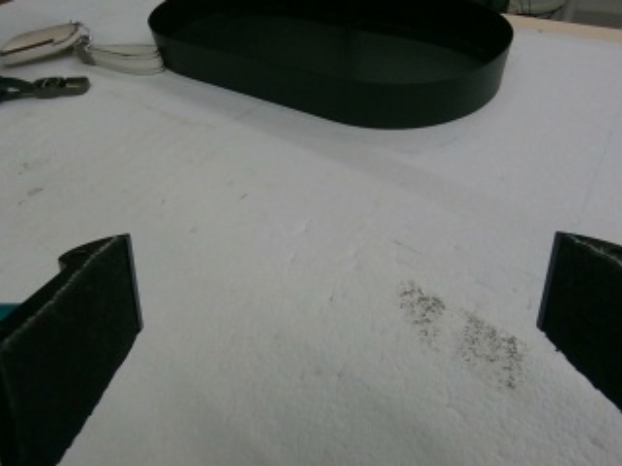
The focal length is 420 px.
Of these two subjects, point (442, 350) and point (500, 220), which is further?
point (500, 220)

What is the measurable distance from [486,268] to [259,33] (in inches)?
11.97

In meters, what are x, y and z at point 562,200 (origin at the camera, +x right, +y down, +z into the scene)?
(0.123, -0.016, 0.211)

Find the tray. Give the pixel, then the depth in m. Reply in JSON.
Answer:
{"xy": [339, 59], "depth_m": 0.337}

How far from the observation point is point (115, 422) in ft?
0.472

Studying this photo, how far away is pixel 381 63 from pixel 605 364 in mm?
293

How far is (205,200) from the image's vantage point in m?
0.224

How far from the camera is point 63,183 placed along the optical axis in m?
0.243

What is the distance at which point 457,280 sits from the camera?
180 mm

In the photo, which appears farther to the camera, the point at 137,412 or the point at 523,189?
the point at 523,189

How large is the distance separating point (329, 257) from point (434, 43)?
24.1 cm

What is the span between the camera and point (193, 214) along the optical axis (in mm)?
217

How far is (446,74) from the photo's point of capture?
1.020 ft

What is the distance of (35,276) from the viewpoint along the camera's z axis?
193 millimetres

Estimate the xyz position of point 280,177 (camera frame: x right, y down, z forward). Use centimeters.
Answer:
(-1.7, -3.1, 23.5)

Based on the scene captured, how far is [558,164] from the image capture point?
23.1cm

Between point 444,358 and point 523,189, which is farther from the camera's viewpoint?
point 523,189

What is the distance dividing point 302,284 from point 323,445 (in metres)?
0.066
